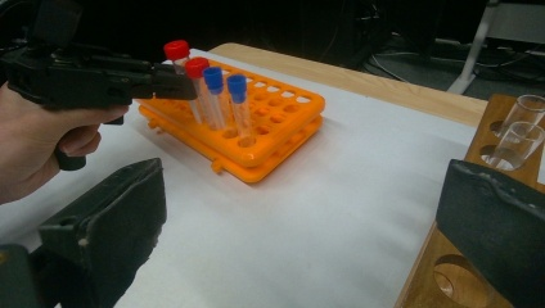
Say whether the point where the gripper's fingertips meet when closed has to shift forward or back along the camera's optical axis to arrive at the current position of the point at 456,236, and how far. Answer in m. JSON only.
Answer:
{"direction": "back", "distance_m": 0.034}

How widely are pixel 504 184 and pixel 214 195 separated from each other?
0.247m

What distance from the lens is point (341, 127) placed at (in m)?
0.340

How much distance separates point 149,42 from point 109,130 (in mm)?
862

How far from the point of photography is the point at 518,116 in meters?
0.164

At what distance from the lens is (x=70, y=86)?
0.653 feet

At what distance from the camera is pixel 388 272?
20.7 cm

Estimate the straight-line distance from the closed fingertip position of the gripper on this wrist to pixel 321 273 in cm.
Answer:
13.4

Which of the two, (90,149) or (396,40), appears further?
(396,40)

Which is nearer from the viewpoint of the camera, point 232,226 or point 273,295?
point 273,295

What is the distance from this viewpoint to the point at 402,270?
20.7cm

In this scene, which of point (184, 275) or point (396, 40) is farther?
point (396, 40)

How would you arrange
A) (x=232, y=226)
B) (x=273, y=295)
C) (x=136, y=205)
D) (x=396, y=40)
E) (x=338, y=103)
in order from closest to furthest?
(x=136, y=205), (x=273, y=295), (x=232, y=226), (x=338, y=103), (x=396, y=40)

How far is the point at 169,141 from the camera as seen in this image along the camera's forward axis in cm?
36.1

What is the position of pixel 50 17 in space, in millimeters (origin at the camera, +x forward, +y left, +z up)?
(200, 159, 98)

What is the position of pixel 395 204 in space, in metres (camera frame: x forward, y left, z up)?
(0.250, -0.111, -0.046)

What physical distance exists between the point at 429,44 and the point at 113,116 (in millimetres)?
1595

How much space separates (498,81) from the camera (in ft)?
4.771

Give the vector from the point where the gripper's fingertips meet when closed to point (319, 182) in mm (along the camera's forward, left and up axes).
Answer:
(167, -38, -23)

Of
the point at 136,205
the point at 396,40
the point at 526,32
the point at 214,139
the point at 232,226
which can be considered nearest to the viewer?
the point at 136,205

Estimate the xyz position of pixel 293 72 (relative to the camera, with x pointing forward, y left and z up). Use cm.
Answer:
(50.4, -3.9, 14.6)

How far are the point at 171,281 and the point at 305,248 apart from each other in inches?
4.33

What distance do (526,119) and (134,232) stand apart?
0.684 feet

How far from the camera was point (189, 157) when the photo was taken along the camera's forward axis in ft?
1.092

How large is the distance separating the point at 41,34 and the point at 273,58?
16.19 inches

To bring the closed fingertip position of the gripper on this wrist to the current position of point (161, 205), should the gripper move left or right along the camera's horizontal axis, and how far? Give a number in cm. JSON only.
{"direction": "left", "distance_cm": 4.2}

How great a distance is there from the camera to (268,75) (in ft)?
1.520
